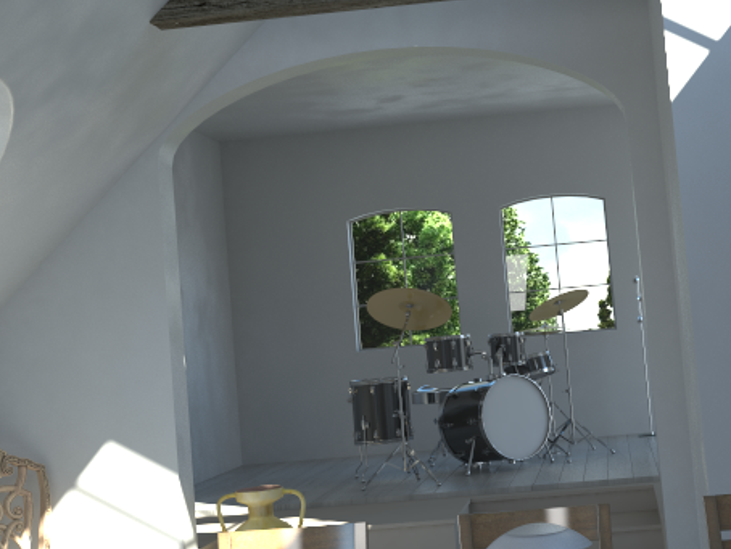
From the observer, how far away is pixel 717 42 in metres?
6.21

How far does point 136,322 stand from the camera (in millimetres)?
7939

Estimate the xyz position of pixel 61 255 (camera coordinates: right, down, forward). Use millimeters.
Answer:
(-1657, -111, 8025)

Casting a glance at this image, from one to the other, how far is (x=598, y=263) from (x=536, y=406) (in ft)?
8.41

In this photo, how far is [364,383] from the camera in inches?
417

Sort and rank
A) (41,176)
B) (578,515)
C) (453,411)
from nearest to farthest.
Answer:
1. (578,515)
2. (41,176)
3. (453,411)

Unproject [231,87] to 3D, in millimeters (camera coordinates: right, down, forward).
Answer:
(-734, -1027, 7892)

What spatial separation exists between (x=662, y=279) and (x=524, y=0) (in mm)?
1679

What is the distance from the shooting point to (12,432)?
8036 millimetres

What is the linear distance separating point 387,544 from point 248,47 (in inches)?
117

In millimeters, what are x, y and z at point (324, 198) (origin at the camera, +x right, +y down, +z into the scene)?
(-368, -691, 13055)

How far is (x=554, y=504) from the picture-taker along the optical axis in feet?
30.0

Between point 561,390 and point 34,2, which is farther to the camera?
point 561,390

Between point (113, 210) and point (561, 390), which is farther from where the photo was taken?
point (561, 390)

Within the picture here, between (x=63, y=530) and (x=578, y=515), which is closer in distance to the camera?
(x=578, y=515)

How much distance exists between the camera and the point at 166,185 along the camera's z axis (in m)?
8.08

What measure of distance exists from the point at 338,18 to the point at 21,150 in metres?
2.00

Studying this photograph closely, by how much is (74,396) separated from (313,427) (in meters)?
5.20

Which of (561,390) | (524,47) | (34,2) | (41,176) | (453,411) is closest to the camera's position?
(34,2)

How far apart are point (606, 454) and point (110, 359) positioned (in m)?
4.44

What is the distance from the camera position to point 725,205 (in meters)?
6.19

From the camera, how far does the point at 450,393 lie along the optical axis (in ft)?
35.5

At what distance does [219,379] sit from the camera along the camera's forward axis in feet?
41.4
